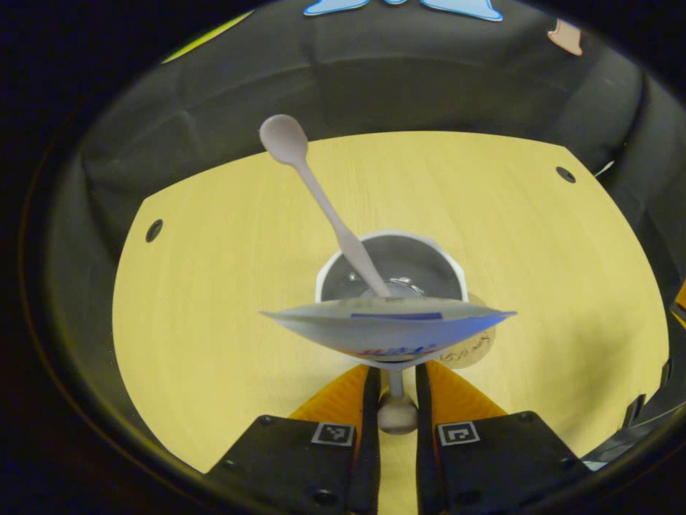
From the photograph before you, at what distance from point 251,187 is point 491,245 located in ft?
1.26

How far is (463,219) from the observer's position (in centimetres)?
27.4

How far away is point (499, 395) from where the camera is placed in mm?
160

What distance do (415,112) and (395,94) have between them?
0.06m

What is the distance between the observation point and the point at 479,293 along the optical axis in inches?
8.71

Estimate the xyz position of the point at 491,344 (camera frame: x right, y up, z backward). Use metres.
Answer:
(0.151, -0.106, -0.188)

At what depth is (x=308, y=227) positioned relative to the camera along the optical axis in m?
0.30

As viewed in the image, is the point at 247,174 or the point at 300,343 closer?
the point at 300,343

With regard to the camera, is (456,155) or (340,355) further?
(456,155)

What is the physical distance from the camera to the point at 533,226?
25.1 cm

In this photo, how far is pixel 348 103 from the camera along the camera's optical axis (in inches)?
14.45

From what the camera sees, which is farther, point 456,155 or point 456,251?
point 456,155

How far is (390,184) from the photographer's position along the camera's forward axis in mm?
320

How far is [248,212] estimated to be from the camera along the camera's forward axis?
13.11 inches

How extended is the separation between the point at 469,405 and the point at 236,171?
50.5 centimetres

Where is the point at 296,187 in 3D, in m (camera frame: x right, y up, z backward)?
(-0.077, 0.122, -0.343)

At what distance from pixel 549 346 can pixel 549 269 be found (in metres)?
0.12
